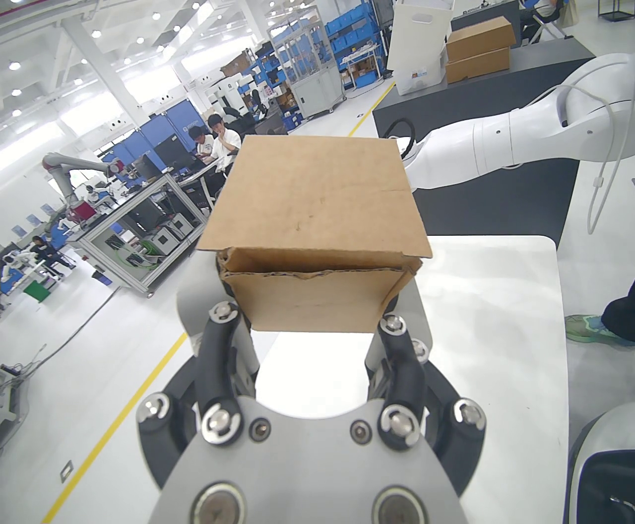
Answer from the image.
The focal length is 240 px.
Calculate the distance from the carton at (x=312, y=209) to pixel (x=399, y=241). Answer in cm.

4

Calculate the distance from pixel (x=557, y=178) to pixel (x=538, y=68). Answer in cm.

44

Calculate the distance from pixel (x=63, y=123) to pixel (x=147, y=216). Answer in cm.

466

